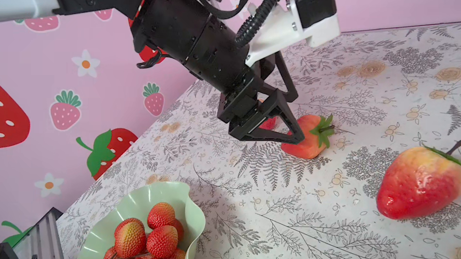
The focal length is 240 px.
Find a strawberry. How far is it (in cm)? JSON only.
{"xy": [424, 179], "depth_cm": 22.5}
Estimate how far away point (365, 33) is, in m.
0.490
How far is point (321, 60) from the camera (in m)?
0.507
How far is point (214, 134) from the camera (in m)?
0.526
